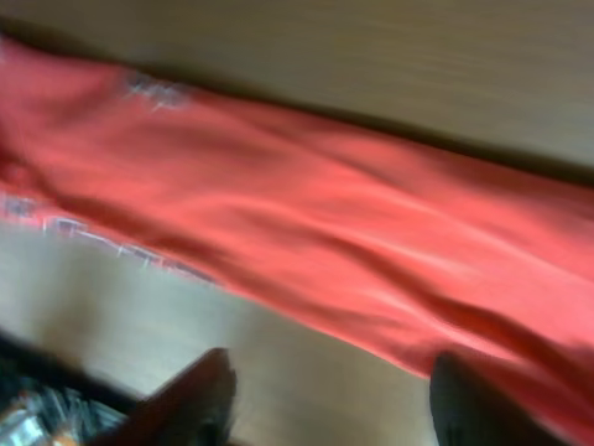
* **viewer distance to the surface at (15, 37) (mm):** 298
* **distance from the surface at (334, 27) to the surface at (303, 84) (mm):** 34
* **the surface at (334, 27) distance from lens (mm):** 197
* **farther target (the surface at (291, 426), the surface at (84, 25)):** surface at (291, 426)
